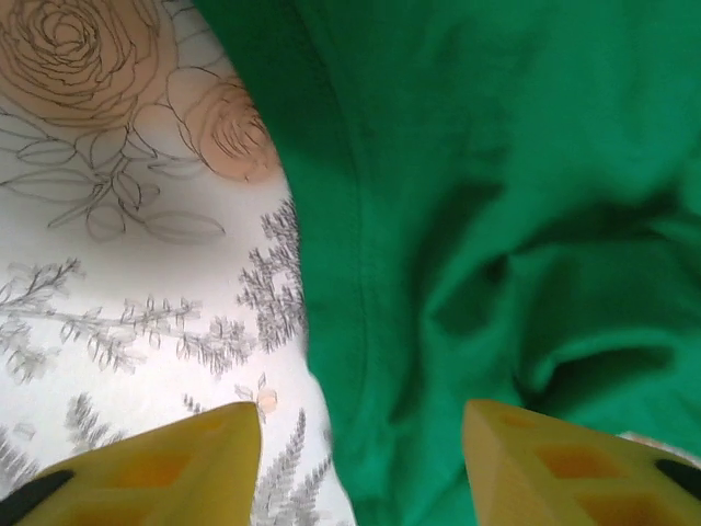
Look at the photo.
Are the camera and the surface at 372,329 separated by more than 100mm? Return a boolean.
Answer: True
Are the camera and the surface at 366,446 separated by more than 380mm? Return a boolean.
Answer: False
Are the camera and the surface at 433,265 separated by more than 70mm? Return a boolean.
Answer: True
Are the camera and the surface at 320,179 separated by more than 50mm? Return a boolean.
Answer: True
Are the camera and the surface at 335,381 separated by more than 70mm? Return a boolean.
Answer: True
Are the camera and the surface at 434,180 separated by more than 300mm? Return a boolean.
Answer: False
